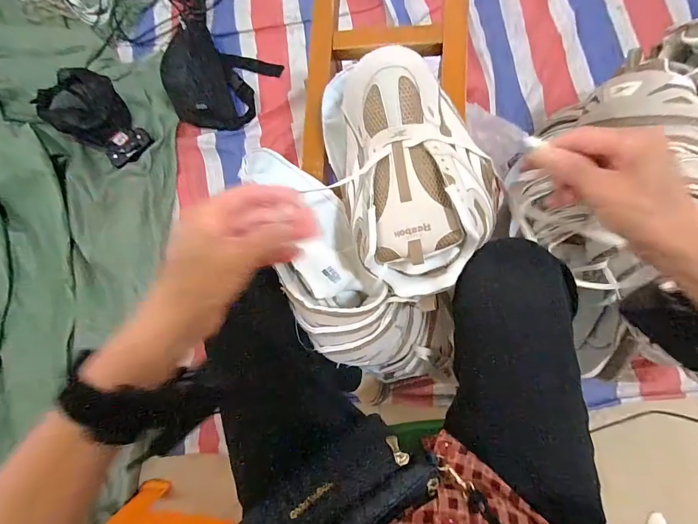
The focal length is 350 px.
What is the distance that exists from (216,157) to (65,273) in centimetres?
43.0

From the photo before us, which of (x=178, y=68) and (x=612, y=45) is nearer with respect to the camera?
(x=612, y=45)

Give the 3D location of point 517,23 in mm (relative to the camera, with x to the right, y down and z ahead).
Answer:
(370, -521, 782)

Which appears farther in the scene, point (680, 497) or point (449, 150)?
point (680, 497)

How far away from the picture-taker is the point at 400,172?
1.113 feet

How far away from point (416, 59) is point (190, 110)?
0.703 m

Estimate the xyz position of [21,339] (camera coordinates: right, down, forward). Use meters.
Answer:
(-0.742, 0.177, 0.808)

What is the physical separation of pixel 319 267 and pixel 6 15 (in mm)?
1212

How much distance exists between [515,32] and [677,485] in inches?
38.57

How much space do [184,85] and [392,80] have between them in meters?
0.739

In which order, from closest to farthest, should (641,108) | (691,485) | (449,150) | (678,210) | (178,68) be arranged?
1. (678,210)
2. (449,150)
3. (641,108)
4. (691,485)
5. (178,68)

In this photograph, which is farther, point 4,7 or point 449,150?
point 4,7

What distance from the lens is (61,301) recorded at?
0.813 meters

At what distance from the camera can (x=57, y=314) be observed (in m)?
0.812

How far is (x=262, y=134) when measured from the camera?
840 mm

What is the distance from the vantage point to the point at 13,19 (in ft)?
3.114

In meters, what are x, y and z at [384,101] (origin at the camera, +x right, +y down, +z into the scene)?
(0.034, -0.151, 0.337)

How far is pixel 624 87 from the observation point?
1.539ft

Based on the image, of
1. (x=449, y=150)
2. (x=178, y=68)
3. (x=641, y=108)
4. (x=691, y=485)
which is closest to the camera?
(x=449, y=150)

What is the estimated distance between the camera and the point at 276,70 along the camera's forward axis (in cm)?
87.3

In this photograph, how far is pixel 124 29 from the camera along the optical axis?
922 millimetres

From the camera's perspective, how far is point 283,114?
33.59 inches

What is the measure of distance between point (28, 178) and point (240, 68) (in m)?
0.541
